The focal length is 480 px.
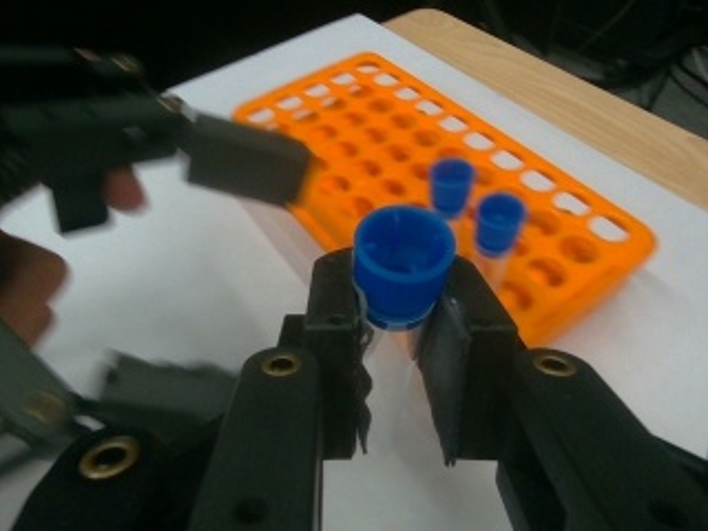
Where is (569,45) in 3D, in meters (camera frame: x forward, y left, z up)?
(1.358, -0.606, 0.620)

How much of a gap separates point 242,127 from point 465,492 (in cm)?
17.8

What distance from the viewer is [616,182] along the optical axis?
32.7 cm

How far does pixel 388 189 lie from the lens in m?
0.27

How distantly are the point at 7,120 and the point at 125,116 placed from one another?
0.095 feet

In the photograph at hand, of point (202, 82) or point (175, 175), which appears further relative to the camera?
point (202, 82)

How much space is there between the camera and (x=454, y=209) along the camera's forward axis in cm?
17.8

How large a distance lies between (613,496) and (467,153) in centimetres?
25.4

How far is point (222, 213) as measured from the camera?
0.33 m

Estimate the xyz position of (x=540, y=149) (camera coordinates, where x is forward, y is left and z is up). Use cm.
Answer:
(35.2, -13.6, 8.5)

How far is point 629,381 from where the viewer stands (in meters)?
0.24

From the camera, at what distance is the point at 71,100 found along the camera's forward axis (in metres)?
0.14

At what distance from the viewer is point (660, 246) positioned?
0.29 m

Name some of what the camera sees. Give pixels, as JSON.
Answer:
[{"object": "blue cap", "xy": [403, 266]}]

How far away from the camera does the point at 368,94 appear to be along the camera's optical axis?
335mm

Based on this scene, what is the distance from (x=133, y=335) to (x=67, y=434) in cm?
19.6

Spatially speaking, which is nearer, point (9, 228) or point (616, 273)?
point (616, 273)

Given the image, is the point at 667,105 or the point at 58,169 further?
the point at 667,105
